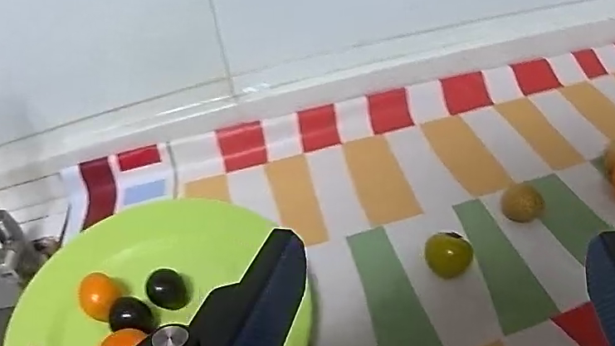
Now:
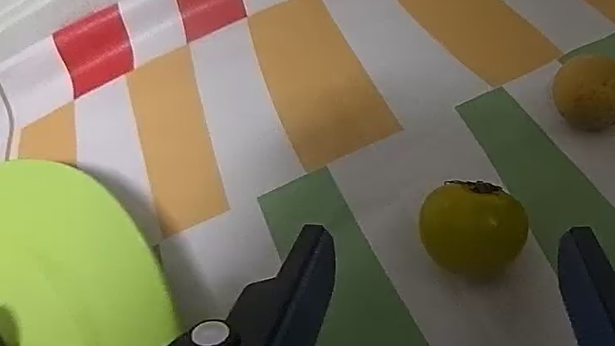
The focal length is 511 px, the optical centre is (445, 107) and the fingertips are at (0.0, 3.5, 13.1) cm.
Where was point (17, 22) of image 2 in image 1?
[190, 118]
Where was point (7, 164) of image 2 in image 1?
[179, 199]
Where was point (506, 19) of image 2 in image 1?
[489, 162]
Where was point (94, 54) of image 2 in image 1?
[241, 148]
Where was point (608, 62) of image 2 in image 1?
[529, 188]
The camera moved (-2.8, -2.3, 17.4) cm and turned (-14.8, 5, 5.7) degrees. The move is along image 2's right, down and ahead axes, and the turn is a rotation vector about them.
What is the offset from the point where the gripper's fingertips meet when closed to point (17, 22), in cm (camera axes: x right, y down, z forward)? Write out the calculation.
Match in image 1: (190, 118)
Lens distortion: too large to triangulate
Estimated depth ≈ 19.3 cm
Right of the camera ≈ -22.3 cm
Down from the camera ≈ -4.4 cm
Offset = (right, down, depth) - fingertips = (-22.3, -4.4, 19.3) - (0.0, 3.5, 13.1) = (-22.3, -7.9, 6.2) cm
Is that point where the fingertips would close? no
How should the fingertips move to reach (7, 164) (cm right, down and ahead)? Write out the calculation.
Match in image 1: (179, 199)
Lens distortion: too large to triangulate
Estimated depth ≈ 15.2 cm
Right of the camera ≈ -18.1 cm
Down from the camera ≈ 2.3 cm
Offset = (right, down, depth) - fingertips = (-18.1, 2.3, 15.2) - (0.0, 3.5, 13.1) = (-18.1, -1.2, 2.1) cm
Is that point where the fingertips would close? no
